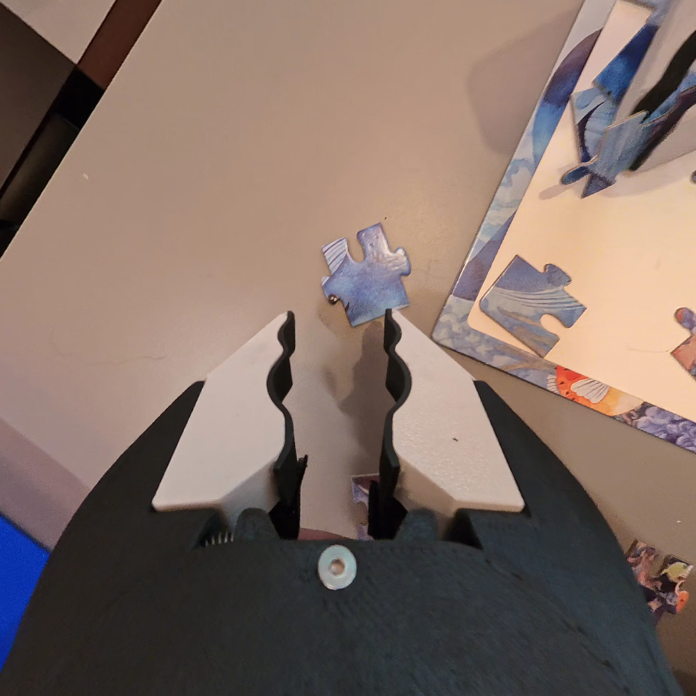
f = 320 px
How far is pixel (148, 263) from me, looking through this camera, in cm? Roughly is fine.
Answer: 18 cm
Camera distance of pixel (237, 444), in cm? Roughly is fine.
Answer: 7 cm
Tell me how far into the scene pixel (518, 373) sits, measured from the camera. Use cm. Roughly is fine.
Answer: 18 cm
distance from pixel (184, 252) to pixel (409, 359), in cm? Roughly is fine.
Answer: 15 cm
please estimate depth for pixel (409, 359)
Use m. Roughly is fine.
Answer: 0.10 m
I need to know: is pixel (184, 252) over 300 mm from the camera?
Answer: no
